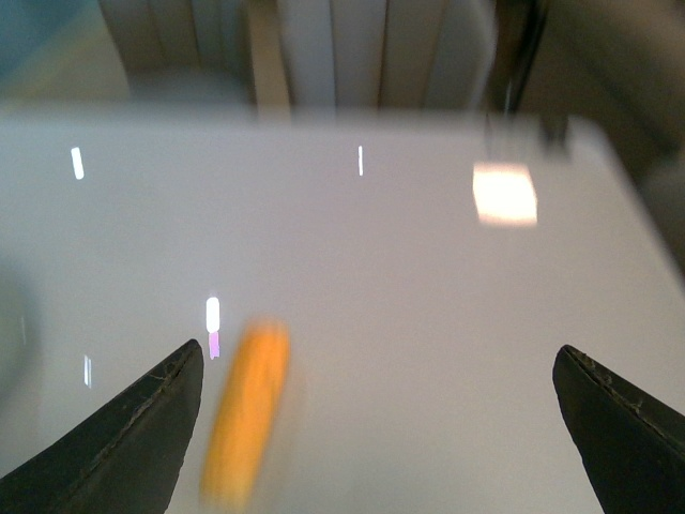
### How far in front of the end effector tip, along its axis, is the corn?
Approximately 6.3 inches

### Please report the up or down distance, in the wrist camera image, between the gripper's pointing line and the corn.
Down by 8.1 inches

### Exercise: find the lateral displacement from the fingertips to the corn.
Left by 3.3 inches

